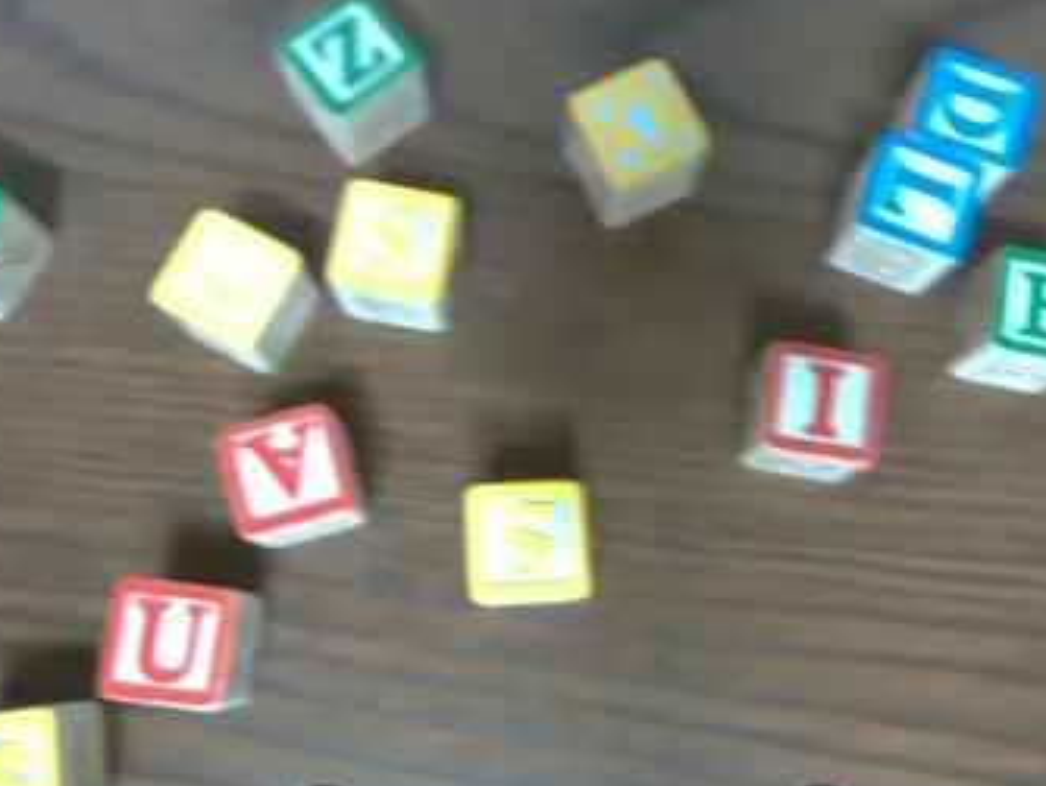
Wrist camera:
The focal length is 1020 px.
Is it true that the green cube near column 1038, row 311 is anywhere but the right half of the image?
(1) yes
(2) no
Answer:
2
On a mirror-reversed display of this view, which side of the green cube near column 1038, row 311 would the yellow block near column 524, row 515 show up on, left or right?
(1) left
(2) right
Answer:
2
